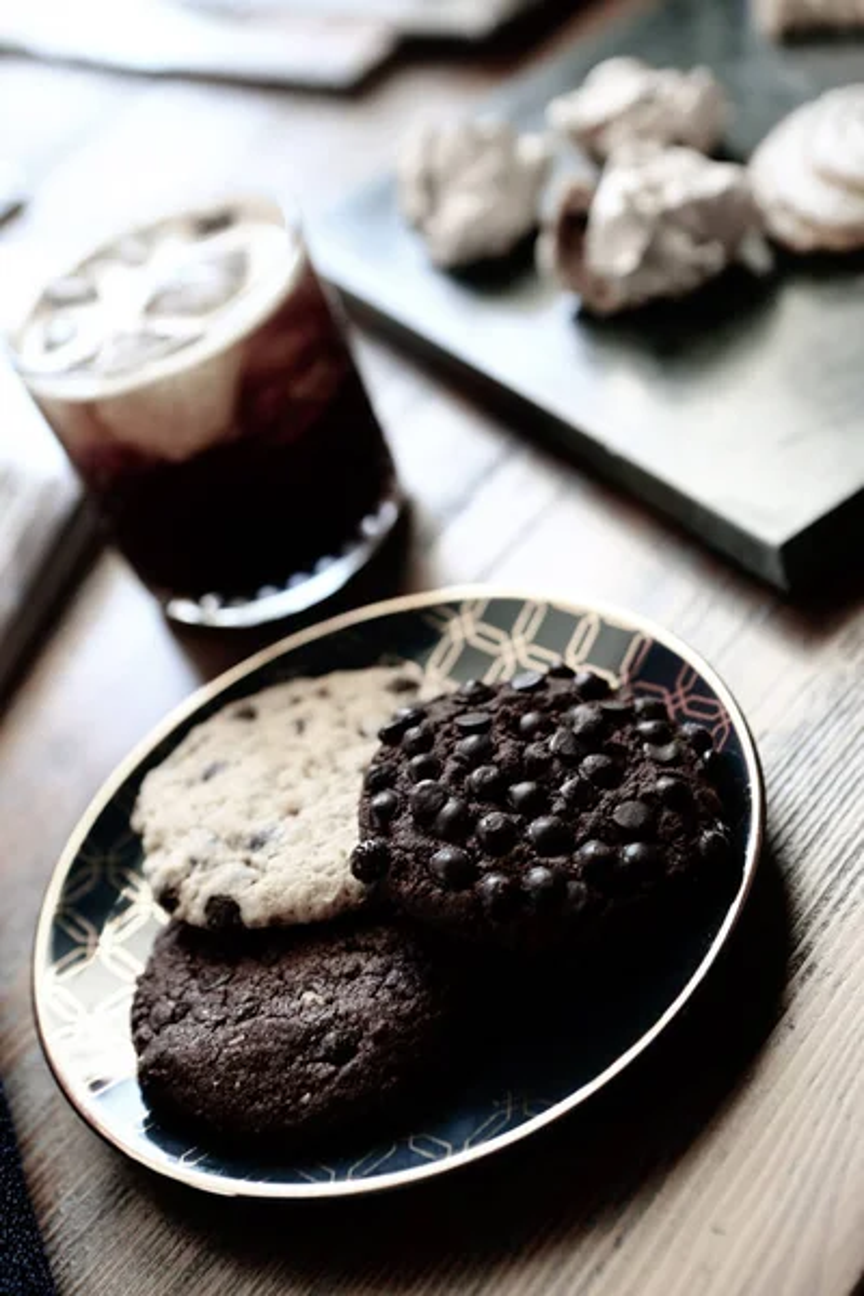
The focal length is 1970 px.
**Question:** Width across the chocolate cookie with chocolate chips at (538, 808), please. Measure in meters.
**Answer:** 0.079 meters

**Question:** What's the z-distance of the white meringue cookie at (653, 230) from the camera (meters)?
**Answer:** 0.596 meters

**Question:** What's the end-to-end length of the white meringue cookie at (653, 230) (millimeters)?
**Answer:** 68 millimeters

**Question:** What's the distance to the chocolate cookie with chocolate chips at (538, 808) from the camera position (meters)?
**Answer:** 0.438 meters

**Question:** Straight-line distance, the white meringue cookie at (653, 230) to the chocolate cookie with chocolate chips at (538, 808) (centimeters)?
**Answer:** 23.0 centimeters

